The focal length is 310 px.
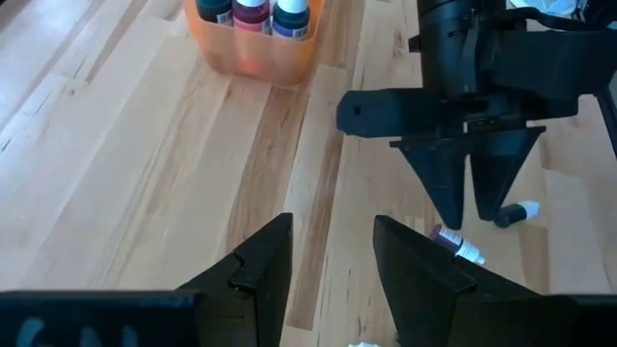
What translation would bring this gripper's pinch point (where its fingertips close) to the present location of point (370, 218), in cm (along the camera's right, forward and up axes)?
(4.6, 18.0, -2.0)

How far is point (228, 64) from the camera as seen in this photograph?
33.1cm

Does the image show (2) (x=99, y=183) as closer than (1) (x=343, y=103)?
No

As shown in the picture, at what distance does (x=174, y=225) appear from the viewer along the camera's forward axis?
0.873 feet

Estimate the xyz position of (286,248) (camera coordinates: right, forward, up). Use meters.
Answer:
(-0.006, 0.085, -0.019)

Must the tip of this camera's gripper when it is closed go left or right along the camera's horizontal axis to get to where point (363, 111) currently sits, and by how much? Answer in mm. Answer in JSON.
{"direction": "right", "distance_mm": 23}

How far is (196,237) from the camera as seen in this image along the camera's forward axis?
0.26m

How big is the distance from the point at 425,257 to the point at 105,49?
40.0cm

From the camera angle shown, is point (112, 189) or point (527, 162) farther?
point (527, 162)

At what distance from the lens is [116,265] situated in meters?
0.25

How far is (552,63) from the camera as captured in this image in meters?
0.16

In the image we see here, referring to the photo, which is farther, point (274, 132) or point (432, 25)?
point (274, 132)

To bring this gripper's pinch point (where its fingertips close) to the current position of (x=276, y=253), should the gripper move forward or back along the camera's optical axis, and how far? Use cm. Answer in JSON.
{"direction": "back", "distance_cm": 3.5}

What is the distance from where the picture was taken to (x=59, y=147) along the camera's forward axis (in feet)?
0.93

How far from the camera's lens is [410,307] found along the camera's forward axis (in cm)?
7.9

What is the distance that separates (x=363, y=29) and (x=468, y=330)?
414 mm

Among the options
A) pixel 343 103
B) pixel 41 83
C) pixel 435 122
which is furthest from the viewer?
pixel 41 83

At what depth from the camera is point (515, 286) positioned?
62 mm

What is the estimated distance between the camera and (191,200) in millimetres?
277

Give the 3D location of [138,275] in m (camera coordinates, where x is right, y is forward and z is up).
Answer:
(-0.136, 0.245, -0.078)

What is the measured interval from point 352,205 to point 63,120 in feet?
0.95

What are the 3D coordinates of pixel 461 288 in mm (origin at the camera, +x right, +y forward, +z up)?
(30, 61, -22)

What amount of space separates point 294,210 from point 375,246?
0.18m

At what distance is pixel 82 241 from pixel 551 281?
409 millimetres

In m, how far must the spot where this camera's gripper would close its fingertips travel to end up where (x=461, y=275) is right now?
0.05

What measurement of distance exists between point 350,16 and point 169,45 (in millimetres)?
231

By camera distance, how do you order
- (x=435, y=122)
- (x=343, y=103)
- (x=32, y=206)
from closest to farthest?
(x=435, y=122) < (x=343, y=103) < (x=32, y=206)
